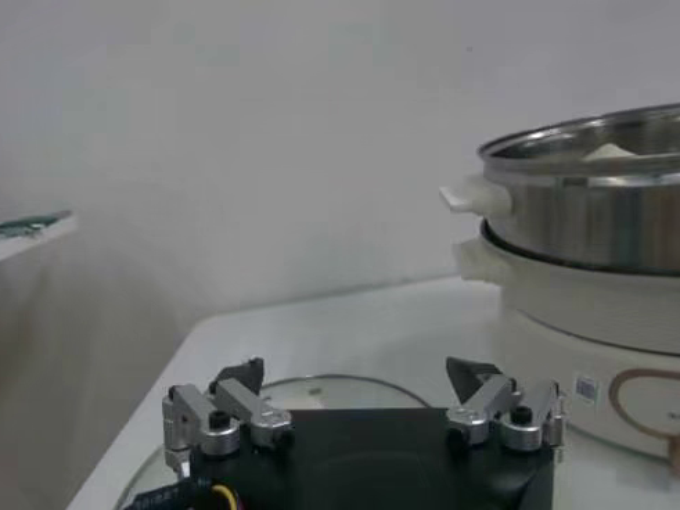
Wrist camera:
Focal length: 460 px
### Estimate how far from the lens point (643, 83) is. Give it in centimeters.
62.8 cm

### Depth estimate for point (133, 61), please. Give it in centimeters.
63.3 cm

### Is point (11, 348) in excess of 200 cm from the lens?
no

